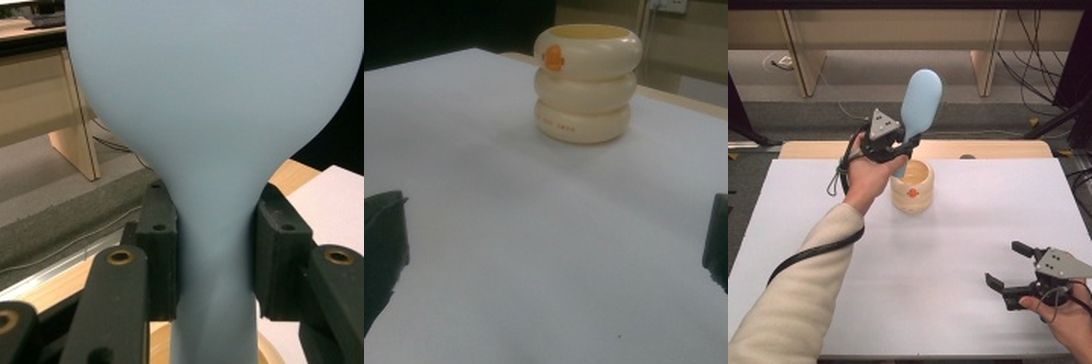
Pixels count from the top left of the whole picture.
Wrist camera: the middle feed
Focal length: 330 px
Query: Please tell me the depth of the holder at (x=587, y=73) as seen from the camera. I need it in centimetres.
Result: ~28.9 cm
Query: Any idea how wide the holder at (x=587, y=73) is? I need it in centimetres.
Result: ~9.7 cm
